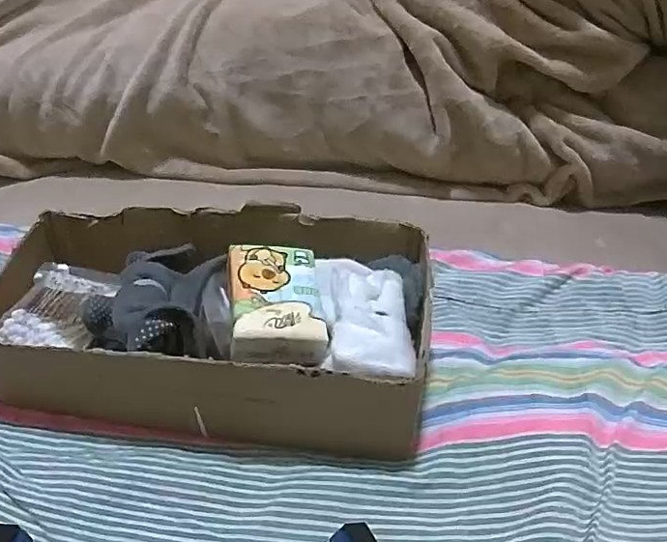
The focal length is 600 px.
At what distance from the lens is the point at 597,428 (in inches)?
11.93

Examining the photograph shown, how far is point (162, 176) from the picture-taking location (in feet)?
1.957

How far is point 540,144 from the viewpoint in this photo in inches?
21.50

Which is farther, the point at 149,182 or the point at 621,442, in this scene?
the point at 149,182

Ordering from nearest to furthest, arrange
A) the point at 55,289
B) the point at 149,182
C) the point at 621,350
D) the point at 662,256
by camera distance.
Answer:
the point at 55,289, the point at 621,350, the point at 662,256, the point at 149,182

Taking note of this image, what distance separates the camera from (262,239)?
368 mm

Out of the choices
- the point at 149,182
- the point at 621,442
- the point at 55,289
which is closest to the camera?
the point at 621,442

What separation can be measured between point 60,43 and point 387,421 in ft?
1.765

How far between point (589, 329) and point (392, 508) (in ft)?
0.685

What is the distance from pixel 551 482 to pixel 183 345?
199 mm

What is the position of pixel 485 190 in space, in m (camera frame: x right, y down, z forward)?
(0.151, -0.081, 0.573)

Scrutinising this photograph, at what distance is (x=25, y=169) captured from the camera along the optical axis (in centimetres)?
61.0

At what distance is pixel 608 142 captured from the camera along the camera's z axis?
1.757 ft

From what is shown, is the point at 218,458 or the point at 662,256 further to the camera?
the point at 662,256

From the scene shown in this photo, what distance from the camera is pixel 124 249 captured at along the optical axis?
384 mm

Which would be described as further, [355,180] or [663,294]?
[355,180]

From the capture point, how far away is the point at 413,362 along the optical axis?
10.92 inches

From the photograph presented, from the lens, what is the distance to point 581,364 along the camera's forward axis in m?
0.348

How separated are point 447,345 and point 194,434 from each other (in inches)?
6.43

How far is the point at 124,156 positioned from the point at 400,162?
280mm

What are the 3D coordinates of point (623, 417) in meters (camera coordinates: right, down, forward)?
(0.176, 0.076, 0.317)

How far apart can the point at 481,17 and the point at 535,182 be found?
0.164 meters

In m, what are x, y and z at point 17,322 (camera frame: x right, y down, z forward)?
(-0.178, 0.026, 0.305)
